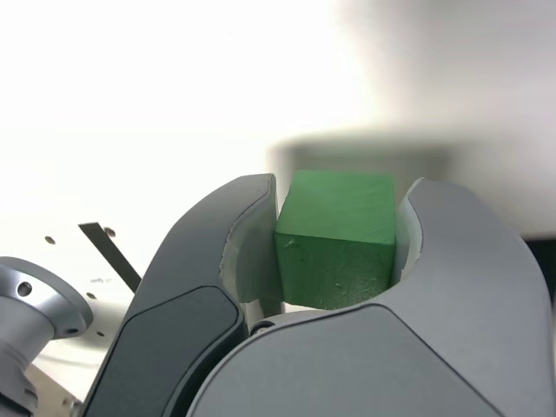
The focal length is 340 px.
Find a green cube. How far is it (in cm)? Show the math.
Pixel: (337, 238)
Edges: (275, 240), (395, 240)
Apparent size = 395 - 275 = 120 px
Actual size: about 3.7 cm
Depth = focal length * actual size / apparent size = 340 * 3.7 / 120 = 10.5 cm
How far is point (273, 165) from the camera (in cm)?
17.2
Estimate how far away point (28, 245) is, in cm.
27.5
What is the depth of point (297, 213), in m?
0.113
